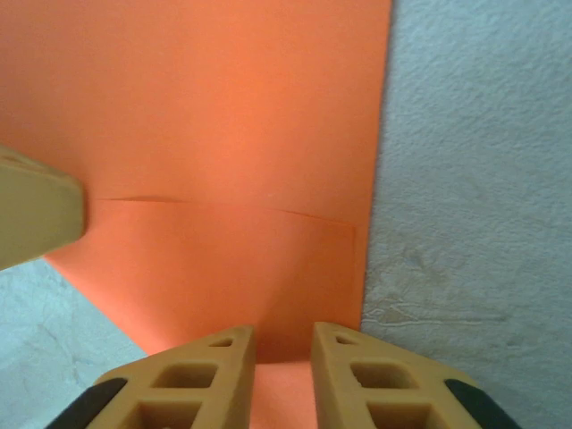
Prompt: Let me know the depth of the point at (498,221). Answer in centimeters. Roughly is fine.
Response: Roughly 7 cm from the viewpoint.

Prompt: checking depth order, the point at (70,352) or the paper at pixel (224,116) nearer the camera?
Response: The paper at pixel (224,116) is closest.

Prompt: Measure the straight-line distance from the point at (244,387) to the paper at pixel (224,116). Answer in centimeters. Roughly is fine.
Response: I'd say 7 cm.

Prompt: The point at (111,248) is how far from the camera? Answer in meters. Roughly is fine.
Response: Maybe 0.13 m.

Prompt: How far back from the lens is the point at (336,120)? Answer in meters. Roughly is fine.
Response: Depth: 0.08 m.

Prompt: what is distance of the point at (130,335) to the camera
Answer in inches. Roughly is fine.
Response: I'd estimate 5 in.

